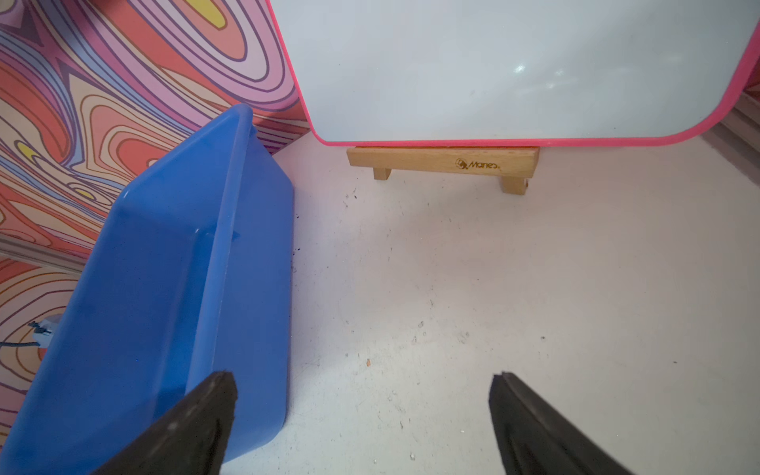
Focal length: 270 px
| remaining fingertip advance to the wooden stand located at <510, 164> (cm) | 16.0 |
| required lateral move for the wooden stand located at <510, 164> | right |
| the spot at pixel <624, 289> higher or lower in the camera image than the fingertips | higher |
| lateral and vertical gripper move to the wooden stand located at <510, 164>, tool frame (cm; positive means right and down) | (11.7, -4.0) |
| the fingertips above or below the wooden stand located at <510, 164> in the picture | below |
